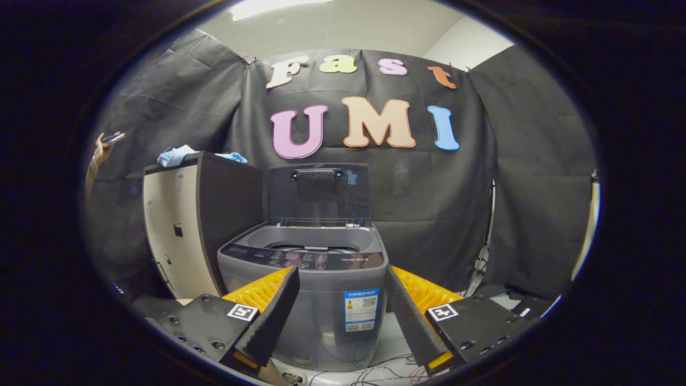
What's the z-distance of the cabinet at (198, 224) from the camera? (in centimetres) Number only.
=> 25.0
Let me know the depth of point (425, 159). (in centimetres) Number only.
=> 71.3
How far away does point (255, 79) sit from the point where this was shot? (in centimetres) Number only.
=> 74.3
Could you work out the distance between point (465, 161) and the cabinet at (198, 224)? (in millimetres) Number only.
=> 1015
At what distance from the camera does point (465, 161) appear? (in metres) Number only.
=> 0.698
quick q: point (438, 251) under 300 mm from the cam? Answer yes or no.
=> no
